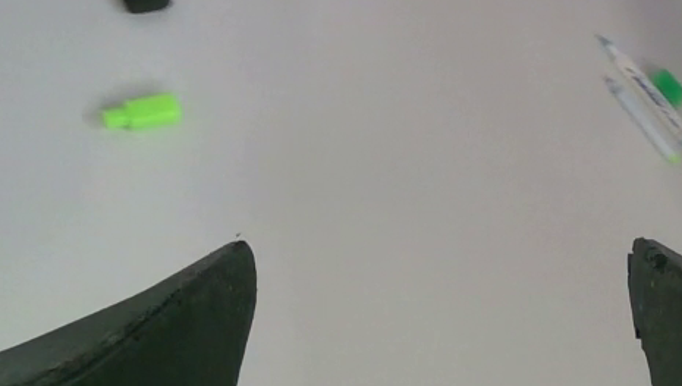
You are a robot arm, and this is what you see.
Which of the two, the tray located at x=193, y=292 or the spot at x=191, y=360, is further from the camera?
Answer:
I don't see any tray in this image.
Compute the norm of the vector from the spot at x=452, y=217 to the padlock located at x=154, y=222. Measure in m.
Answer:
I don't see the padlock anywhere in the frame.
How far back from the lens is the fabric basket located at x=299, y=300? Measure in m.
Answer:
This photo doesn't show any fabric basket.
